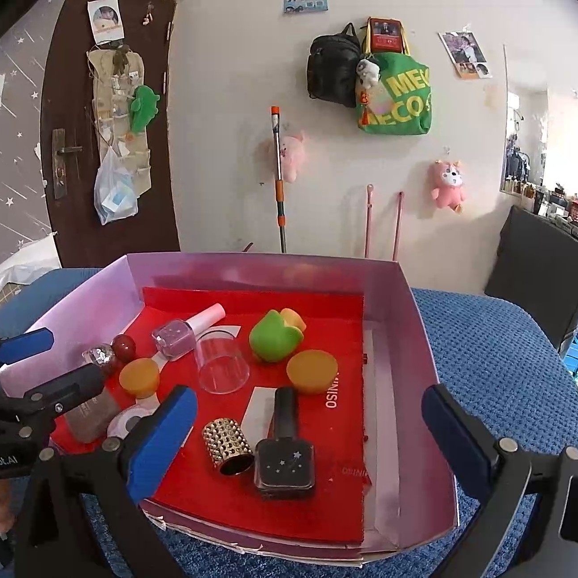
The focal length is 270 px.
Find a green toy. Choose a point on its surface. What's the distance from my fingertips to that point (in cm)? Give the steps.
Where the fingertips would meet: at (310, 385), depth ≈ 12.9 cm
Green toy: at (274, 338), depth ≈ 22.0 cm
Ahead = object depth - fingertip depth = 22.0 - 12.9 = 9.1 cm
Right of the fingertips ≈ -2.9 cm
Down from the fingertips ≈ -1.3 cm
Total distance = sqrt(ahead^2 + right^2 + down^2) = sqrt(9.1^2 + (-2.9)^2 + (-1.3)^2) = 9.6 cm
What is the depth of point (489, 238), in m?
1.199
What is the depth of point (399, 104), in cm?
81.8
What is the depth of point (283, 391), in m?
0.181
